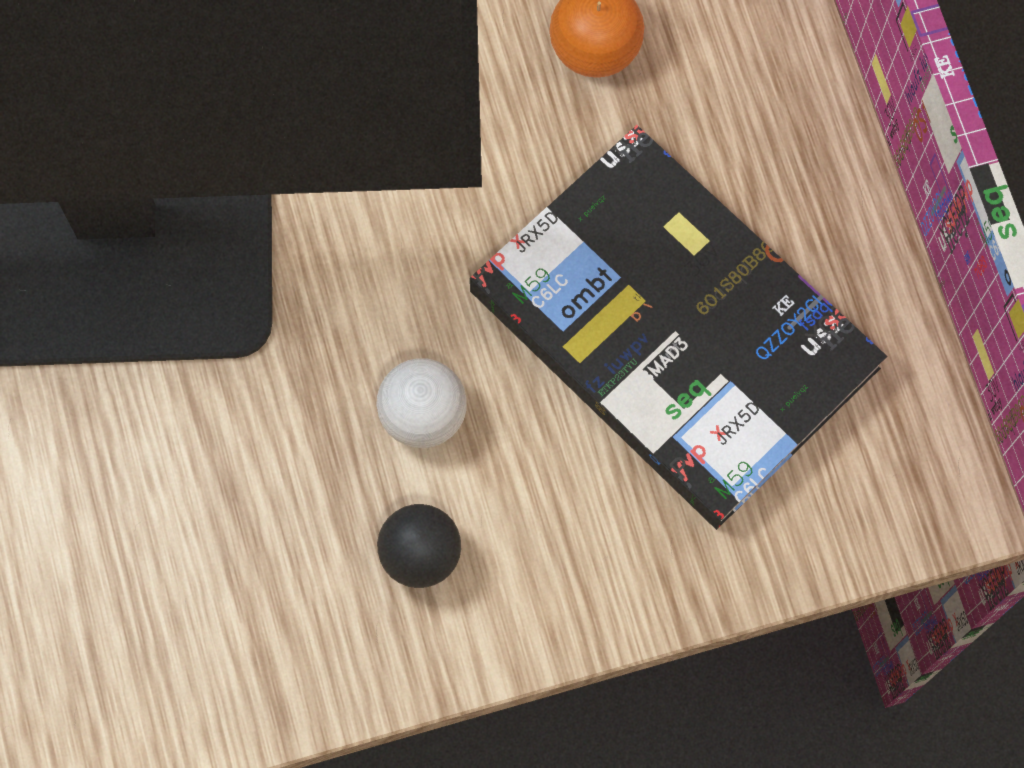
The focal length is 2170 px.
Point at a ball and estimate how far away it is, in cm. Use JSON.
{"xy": [421, 403], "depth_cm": 146.1}
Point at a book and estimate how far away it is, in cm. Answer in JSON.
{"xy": [677, 325], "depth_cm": 151.1}
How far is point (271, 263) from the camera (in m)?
1.548
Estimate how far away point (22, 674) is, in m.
1.467
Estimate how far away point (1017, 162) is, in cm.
228.3
